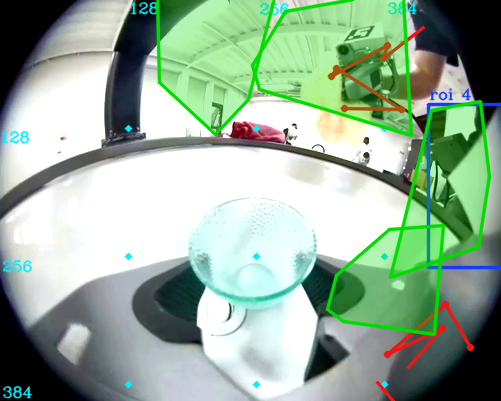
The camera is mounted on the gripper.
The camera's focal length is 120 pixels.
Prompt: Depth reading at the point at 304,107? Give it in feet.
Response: From the viewpoint of this photo, the point at 304,107 is 11.4 ft away.

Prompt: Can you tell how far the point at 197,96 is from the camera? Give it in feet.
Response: The range from the camera to the point at 197,96 is 8.8 ft.

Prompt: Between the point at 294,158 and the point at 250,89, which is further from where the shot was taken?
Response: Of the point at 250,89 and the point at 294,158, the more distant from the viewpoint is the point at 250,89.

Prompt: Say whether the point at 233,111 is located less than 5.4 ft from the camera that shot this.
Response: no

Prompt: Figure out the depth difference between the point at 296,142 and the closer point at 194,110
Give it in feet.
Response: The camera's distance to the point at 296,142 is greater than its distance to the point at 194,110 by 4.1 ft.

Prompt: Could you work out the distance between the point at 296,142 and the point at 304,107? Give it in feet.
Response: The distance separating the point at 296,142 and the point at 304,107 is roughly 4.5 ft.

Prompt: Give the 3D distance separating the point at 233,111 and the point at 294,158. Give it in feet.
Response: The 3D distance between the point at 233,111 and the point at 294,158 comes to 16.9 ft.

